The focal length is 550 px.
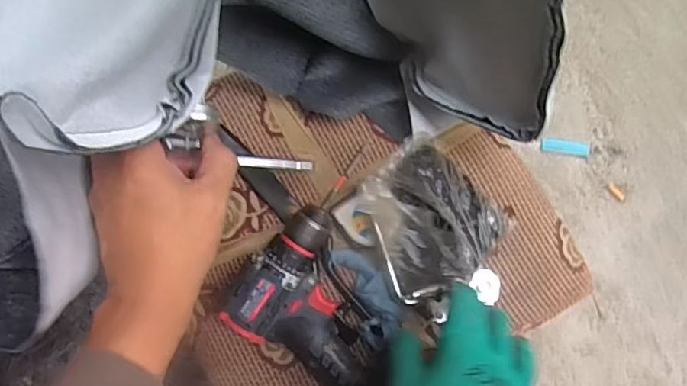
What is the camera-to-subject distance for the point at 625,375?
942mm

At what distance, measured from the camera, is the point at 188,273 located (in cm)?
35.3

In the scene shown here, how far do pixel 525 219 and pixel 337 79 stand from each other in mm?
238

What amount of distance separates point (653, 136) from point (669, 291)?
27.1 cm

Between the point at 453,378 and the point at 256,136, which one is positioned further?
the point at 256,136

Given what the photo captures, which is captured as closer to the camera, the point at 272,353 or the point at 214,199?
the point at 214,199

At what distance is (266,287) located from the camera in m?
0.505

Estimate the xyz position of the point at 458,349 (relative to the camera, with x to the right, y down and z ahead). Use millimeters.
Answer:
(84, 115, 401)

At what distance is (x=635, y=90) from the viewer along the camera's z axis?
979mm

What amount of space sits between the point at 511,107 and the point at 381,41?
0.142m

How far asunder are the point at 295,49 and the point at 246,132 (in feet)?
0.336

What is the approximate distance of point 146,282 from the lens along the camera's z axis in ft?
1.119

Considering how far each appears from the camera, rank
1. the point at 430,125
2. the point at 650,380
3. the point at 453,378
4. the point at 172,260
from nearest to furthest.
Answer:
the point at 172,260, the point at 453,378, the point at 430,125, the point at 650,380

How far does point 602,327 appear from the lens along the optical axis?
0.951 meters

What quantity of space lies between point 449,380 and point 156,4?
30.8 centimetres

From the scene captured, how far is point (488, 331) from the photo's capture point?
439 millimetres

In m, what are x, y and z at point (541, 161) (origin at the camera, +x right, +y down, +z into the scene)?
(0.353, -0.056, 0.974)

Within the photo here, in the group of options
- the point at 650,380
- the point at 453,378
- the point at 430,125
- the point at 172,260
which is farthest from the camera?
the point at 650,380

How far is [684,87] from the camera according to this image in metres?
0.977

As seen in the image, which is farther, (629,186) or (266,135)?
(629,186)

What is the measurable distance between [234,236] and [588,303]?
0.682m

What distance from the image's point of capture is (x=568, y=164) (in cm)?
97.3

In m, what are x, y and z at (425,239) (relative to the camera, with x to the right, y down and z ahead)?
(0.074, 0.042, 0.496)
